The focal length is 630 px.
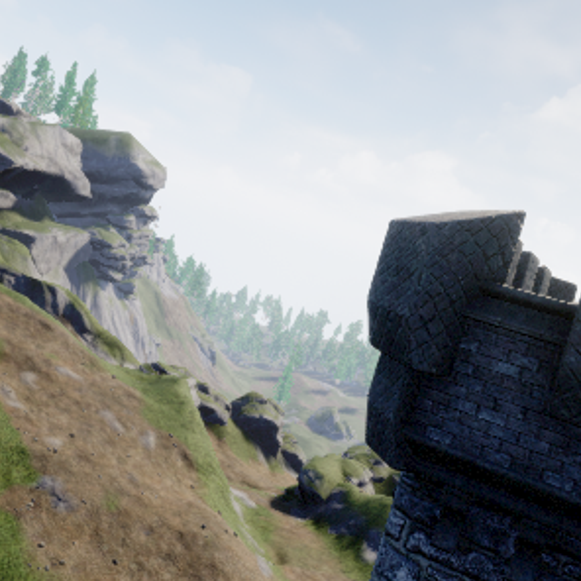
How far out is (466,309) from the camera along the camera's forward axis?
760 centimetres

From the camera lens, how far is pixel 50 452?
33403mm

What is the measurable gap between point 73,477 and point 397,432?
1113 inches

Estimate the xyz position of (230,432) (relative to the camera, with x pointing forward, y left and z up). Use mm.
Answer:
(61609, 5290, -13678)

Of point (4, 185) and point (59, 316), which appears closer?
point (59, 316)

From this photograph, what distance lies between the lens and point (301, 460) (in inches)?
2748

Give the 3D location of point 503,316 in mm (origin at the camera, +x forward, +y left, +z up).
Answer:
(7398, -2627, -332)

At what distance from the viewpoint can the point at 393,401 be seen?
7.92 meters

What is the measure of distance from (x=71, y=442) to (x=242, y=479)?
73.0ft

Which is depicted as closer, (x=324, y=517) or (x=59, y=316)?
(x=324, y=517)

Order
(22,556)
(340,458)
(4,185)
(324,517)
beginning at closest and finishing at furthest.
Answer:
(22,556) → (324,517) → (340,458) → (4,185)

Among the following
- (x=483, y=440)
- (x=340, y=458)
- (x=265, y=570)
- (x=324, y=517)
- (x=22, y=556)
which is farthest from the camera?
(x=340, y=458)

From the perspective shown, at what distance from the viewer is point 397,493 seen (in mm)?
8570

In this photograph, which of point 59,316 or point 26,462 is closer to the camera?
point 26,462

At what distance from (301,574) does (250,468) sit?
973 inches

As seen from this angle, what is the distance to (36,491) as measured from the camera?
1217 inches

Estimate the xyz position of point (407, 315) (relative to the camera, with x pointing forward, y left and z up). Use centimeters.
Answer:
(748, -145, -30)

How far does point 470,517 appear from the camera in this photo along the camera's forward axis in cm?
791

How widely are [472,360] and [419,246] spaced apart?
1560 millimetres

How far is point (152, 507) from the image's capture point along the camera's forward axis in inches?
1282

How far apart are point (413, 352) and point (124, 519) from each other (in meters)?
27.2

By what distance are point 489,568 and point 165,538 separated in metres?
25.8

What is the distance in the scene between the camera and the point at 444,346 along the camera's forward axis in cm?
763
